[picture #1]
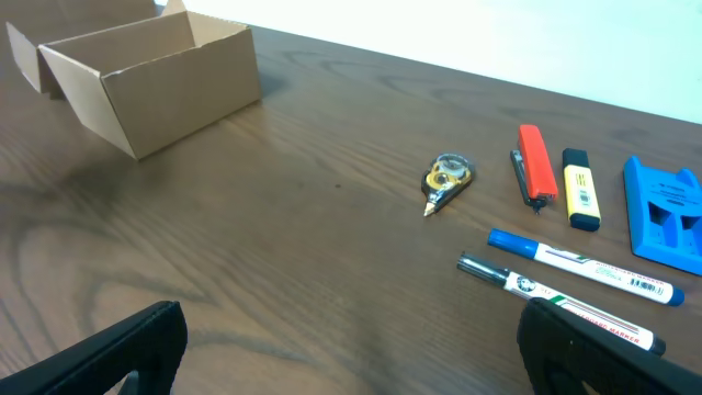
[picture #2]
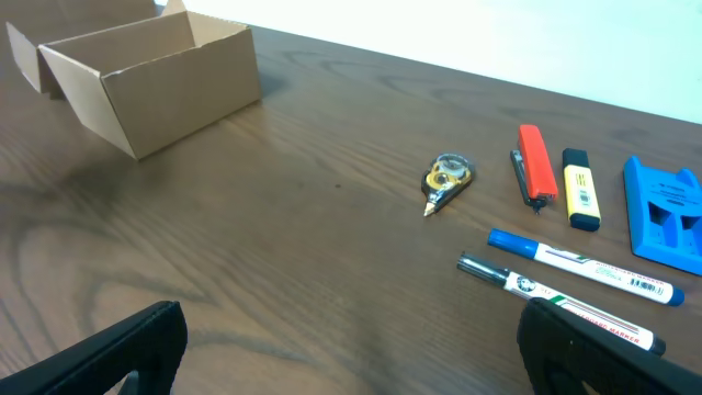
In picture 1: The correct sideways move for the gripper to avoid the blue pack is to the left.
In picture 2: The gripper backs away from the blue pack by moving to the left.
